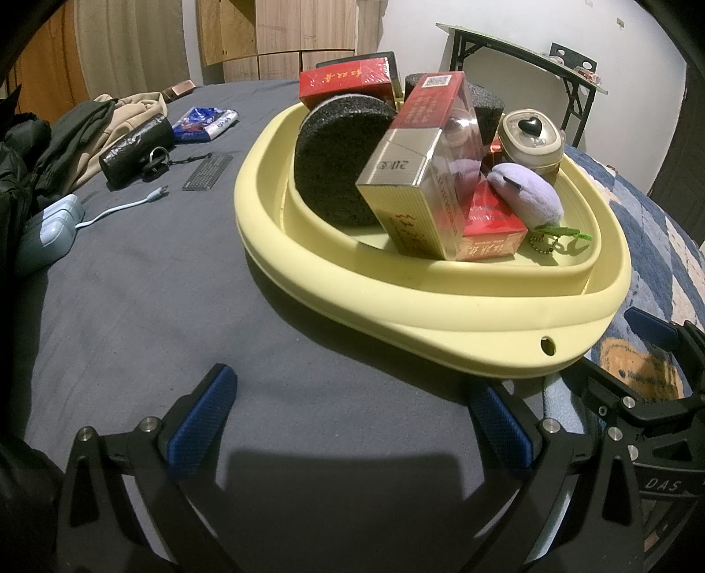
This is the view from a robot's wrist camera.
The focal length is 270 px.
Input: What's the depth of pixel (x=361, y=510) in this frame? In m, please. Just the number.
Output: 0.072
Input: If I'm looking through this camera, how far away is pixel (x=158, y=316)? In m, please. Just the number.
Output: 0.115
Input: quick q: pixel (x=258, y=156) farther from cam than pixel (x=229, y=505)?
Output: Yep
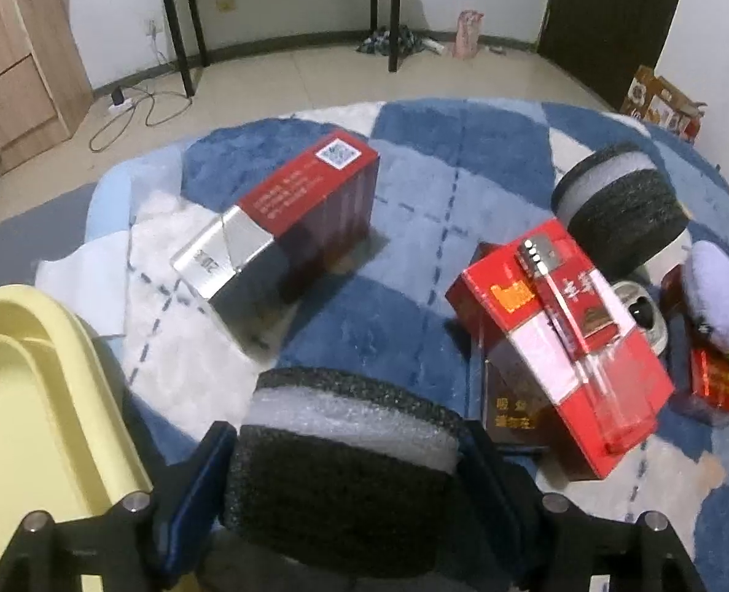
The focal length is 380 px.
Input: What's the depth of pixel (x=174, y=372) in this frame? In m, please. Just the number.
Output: 0.152
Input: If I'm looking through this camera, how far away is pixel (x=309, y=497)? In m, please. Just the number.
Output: 0.074
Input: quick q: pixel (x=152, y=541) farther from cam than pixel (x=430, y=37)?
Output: Nope
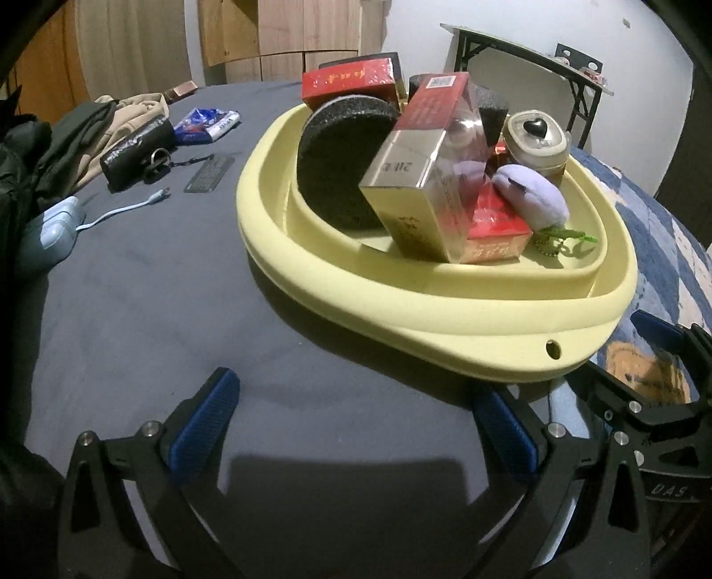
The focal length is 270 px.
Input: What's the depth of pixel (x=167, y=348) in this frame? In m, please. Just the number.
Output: 0.107
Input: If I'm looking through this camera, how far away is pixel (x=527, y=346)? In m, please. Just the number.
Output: 0.078
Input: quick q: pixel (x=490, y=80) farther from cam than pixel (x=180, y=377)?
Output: Yep
